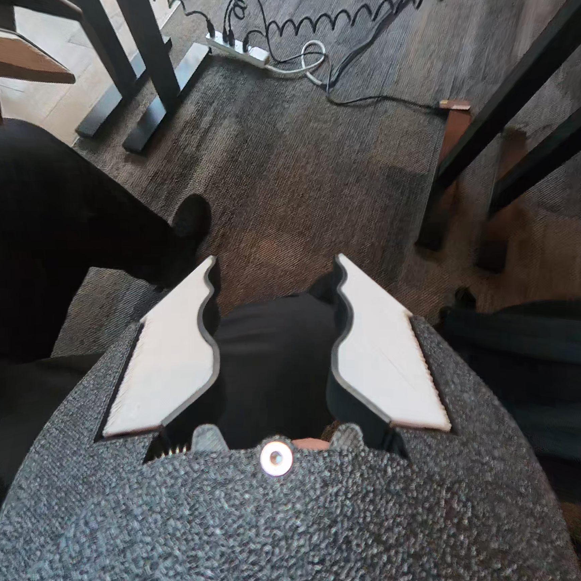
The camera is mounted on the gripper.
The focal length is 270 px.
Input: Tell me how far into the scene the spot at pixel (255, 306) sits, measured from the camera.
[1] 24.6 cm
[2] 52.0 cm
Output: 1
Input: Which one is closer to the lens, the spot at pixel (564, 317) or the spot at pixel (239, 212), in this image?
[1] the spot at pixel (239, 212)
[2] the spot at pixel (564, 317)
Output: 2
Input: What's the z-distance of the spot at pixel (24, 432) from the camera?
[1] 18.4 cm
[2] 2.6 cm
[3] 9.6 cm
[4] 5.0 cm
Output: 1
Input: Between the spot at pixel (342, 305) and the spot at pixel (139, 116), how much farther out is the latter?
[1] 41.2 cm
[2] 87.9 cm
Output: 2
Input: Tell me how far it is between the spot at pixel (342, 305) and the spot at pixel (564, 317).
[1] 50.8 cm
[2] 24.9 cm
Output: 1
